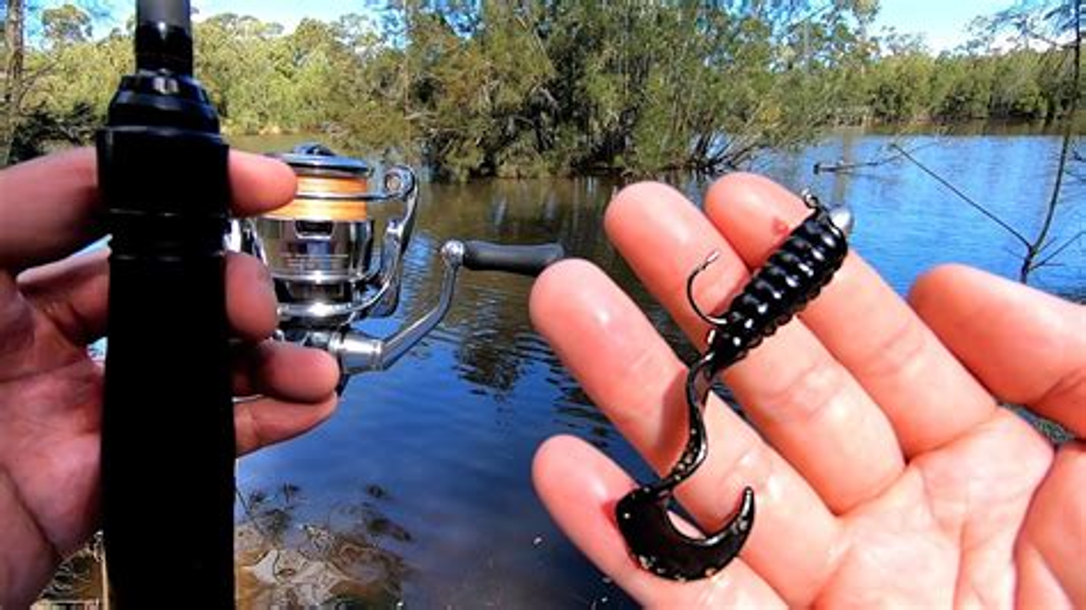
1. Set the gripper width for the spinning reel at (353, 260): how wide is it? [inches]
It's about 4 in across.
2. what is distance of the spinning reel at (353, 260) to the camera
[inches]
Its depth is about 15 in.
